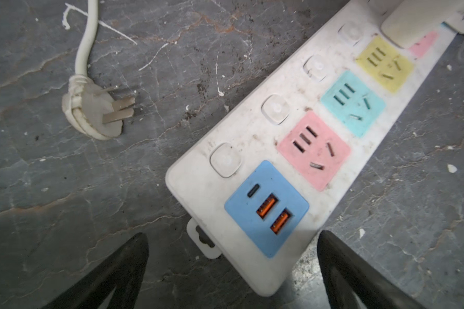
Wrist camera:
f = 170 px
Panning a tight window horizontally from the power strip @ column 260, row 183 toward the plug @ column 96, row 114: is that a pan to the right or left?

left

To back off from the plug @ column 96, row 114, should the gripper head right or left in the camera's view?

right

